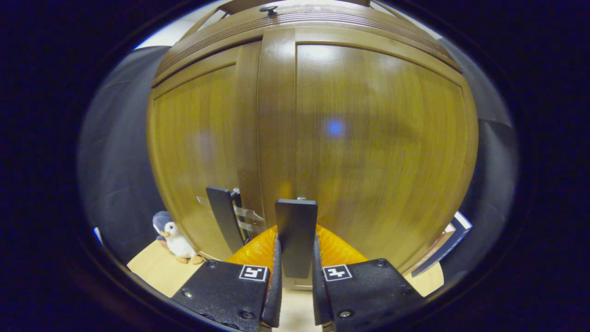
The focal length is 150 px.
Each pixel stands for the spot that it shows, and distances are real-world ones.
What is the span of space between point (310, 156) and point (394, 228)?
14.3 cm

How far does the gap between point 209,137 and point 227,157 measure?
38 millimetres

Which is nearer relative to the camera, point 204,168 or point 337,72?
point 337,72

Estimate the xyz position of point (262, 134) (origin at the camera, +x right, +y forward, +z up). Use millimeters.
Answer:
(-32, 133, 37)

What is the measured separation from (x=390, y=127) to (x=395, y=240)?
0.163 metres

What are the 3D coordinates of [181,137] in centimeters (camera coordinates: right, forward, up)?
(-16.7, 16.2, 5.4)

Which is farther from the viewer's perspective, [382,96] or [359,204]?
[359,204]

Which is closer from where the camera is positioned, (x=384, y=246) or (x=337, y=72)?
(x=337, y=72)

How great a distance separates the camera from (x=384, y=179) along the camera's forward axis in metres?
0.122

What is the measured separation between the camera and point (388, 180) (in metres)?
0.121

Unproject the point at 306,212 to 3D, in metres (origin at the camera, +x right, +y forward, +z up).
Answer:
(0.008, 0.104, -0.036)

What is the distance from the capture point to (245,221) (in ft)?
0.584

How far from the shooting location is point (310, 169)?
135mm

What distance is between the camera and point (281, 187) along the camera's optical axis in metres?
0.148

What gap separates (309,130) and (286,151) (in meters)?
0.031

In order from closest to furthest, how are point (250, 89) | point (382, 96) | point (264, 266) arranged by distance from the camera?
point (264, 266) < point (382, 96) < point (250, 89)

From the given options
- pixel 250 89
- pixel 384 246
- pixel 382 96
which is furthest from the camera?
pixel 384 246

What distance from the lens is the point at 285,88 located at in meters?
0.114

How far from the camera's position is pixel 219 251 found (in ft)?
0.830

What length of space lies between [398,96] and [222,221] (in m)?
0.234

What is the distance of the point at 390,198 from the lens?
12.7 centimetres

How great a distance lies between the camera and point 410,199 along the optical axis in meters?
0.122

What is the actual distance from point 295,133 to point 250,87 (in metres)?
0.071
